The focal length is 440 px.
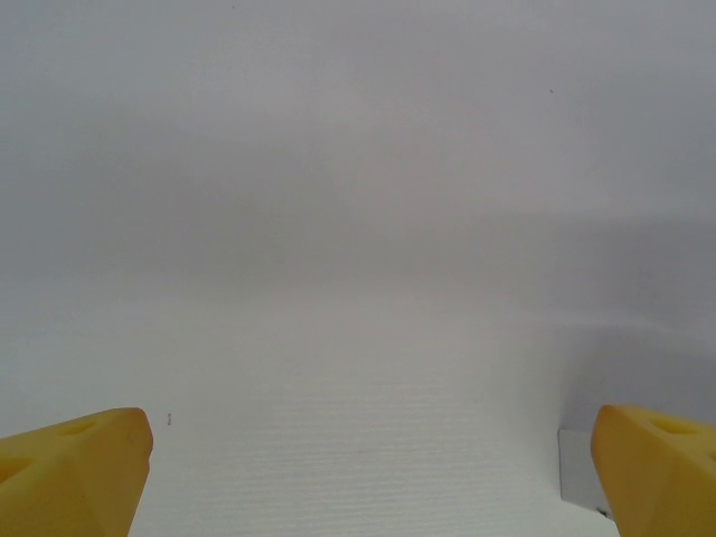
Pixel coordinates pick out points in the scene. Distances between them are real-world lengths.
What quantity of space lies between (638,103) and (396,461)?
360 millimetres

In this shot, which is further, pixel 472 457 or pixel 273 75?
pixel 273 75

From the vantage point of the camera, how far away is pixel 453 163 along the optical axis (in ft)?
1.020

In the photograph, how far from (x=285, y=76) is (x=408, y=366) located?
8.18 inches

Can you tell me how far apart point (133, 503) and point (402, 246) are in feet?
0.711

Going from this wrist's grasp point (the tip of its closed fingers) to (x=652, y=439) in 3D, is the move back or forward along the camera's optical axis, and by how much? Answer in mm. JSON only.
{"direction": "back", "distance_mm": 19}

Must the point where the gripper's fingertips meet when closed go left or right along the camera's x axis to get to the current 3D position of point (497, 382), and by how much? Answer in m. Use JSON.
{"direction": "right", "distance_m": 0.087}

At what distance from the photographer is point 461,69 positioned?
0.338 metres

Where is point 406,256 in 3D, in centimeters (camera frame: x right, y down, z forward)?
(3.3, -0.8, 28.1)

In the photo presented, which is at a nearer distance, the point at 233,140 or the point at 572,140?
the point at 233,140

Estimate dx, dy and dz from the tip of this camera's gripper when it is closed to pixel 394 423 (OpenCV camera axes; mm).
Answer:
(21, 54, 157)

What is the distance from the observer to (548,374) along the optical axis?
0.925ft

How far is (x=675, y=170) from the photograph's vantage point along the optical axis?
36.4cm

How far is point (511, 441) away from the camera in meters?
0.263

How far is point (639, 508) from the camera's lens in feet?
0.257

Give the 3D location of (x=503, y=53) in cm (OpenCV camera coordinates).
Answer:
(12.2, -17.5, 35.4)

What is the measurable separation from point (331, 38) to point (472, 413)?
10.76 inches

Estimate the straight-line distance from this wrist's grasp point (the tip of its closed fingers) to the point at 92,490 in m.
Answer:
0.051

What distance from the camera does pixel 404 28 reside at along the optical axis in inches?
13.22

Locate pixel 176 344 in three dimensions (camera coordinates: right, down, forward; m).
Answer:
(-0.095, 0.040, 0.233)

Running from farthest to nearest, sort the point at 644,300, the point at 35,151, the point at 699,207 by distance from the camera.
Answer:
1. the point at 699,207
2. the point at 644,300
3. the point at 35,151

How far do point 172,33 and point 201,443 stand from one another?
0.256 m

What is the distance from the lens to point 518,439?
10.42 inches

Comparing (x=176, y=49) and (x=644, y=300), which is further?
(x=644, y=300)

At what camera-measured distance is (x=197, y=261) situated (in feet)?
0.815

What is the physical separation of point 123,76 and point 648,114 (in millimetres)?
412

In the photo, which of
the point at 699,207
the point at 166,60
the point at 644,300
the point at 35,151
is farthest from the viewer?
the point at 699,207
